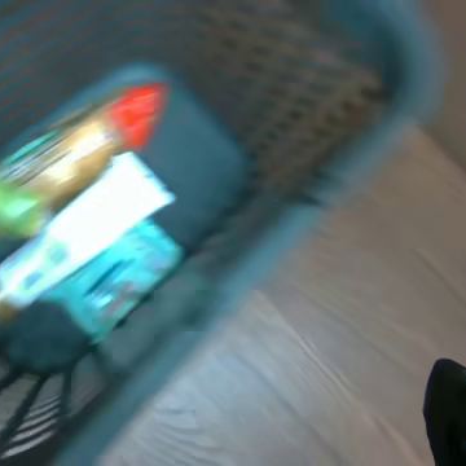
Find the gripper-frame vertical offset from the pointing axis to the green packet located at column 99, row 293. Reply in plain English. For the arm to point straight at the green packet located at column 99, row 293, its up/down shift in the tool frame is 17 cm down.
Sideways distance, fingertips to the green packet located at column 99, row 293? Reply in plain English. I need to move sideways to line up with the green packet located at column 99, row 293, and the move is 10 cm to the left.
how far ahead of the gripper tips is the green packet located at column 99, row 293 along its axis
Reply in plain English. The forward distance from the fingertips along the tool axis to the green packet located at column 99, row 293 is 29 cm.
